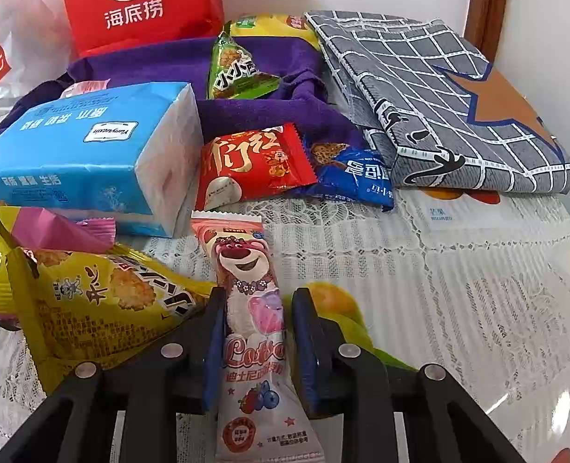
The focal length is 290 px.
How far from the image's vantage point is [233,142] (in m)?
0.158

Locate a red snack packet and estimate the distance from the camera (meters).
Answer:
(250, 166), 0.150 meters

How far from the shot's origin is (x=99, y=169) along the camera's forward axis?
0.103 m

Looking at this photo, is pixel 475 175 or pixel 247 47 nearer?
pixel 475 175

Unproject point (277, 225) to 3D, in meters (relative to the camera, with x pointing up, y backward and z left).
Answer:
(0.003, -0.157, 0.004)

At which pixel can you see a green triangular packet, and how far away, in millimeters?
(236, 71), 213 millimeters

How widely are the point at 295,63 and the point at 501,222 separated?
0.737 feet

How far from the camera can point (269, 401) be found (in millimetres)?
85

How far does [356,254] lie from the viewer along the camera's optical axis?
0.147 m

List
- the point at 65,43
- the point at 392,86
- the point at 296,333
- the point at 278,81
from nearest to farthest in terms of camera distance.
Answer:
the point at 296,333 → the point at 392,86 → the point at 278,81 → the point at 65,43

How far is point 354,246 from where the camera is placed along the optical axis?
149 mm

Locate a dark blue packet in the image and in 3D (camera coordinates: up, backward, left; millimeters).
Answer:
[357,178], at (31, -161, -42)

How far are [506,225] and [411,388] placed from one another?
169 millimetres

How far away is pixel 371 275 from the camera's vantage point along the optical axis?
0.458ft

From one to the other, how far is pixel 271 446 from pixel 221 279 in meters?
0.070

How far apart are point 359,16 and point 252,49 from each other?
0.182 meters

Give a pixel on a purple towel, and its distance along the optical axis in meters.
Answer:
(268, 117), 0.177 meters

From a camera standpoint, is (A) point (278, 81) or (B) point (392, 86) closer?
(B) point (392, 86)

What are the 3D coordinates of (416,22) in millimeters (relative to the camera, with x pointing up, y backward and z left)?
(316, -319, -213)

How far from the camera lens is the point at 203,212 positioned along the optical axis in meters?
0.143

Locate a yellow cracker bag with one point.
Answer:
[101,298]

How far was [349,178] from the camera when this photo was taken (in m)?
0.160

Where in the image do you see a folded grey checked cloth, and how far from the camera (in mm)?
(440, 99), 236 mm
